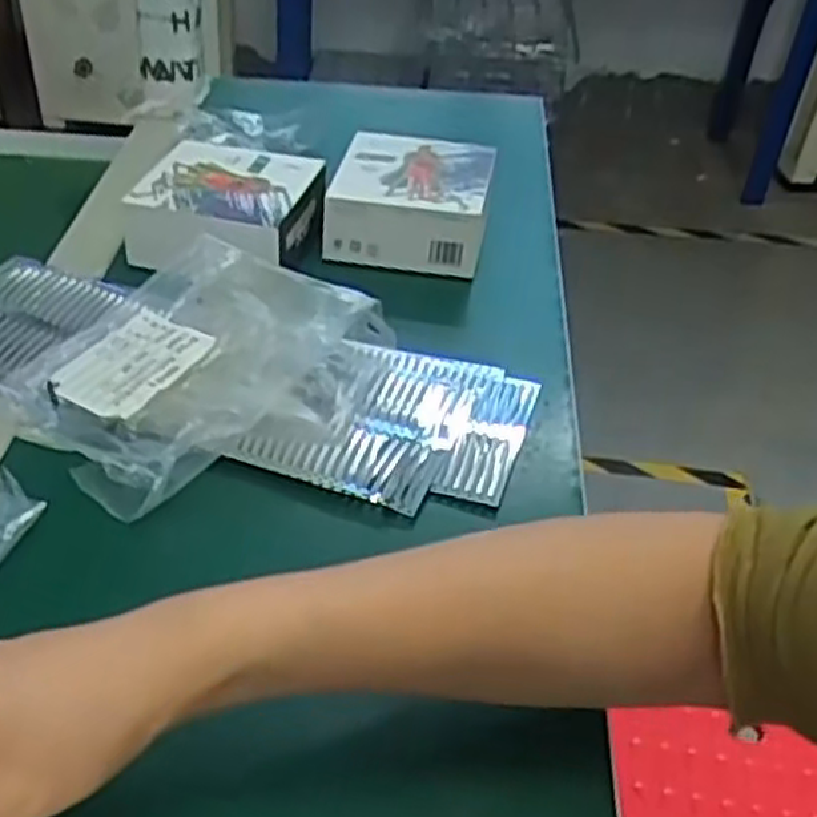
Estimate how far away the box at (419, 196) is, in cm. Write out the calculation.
Opposite edges: (324, 195), (486, 216)
Physical size ≈ 11.1 cm
Size in the image = sqrt((486 - 324)^2 + (216 - 195)^2) = 163 px
Focal length ≈ 990 px
Depth = focal length * physical size / size in the image = 990 * 11.1 / 163 = 67.4 cm
